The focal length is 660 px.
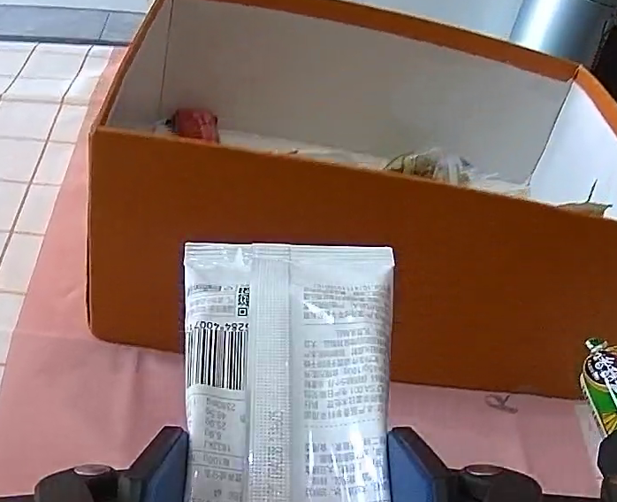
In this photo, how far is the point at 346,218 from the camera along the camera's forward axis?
0.260 metres

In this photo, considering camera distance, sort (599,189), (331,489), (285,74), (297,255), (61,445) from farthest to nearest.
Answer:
(285,74), (599,189), (61,445), (297,255), (331,489)

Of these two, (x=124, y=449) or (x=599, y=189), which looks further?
(x=599, y=189)

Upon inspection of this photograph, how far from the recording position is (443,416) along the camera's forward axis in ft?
1.029

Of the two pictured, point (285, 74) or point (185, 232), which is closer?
point (185, 232)

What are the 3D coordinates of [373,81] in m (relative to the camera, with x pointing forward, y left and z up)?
(0.445, -0.045, 0.118)

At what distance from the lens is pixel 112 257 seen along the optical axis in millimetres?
270

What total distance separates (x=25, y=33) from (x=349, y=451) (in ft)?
5.217

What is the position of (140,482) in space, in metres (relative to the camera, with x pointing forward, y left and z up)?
(0.106, 0.029, -0.040)

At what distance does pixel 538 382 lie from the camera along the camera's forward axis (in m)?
0.331

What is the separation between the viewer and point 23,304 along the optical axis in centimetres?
31.0

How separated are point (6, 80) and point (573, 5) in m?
1.483

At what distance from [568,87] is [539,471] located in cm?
28.4

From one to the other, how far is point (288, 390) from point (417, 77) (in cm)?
33.8

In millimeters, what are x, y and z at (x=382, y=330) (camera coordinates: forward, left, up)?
(165, -19, -20)

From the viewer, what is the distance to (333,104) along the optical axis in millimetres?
456

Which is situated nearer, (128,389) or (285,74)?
(128,389)

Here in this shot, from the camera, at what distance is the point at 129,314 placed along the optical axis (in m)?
0.292

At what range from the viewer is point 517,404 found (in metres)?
0.330

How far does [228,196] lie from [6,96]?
293mm

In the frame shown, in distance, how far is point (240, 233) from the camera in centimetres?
26.3

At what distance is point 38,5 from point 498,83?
4.975 feet

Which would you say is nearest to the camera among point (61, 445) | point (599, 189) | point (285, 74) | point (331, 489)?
point (331, 489)
